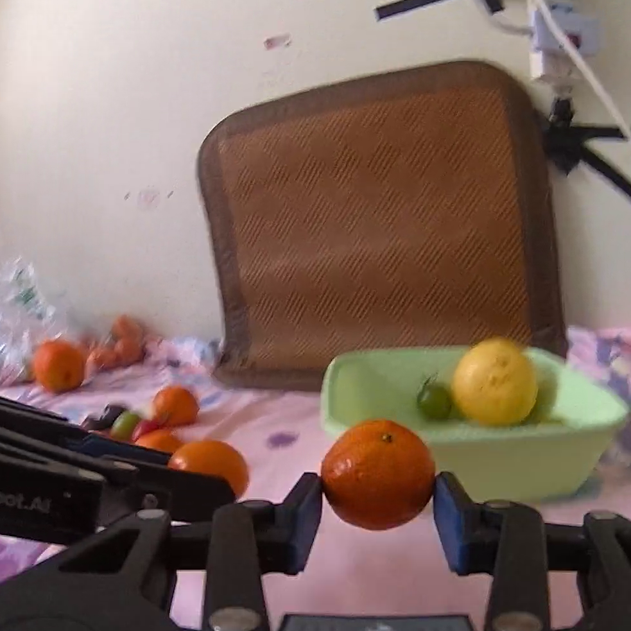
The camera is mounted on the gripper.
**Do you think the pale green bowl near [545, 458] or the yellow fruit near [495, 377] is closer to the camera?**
pale green bowl

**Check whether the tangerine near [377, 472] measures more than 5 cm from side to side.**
no

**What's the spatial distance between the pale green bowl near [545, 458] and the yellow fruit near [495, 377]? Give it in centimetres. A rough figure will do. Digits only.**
11

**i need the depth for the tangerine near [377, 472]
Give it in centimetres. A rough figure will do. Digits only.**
14

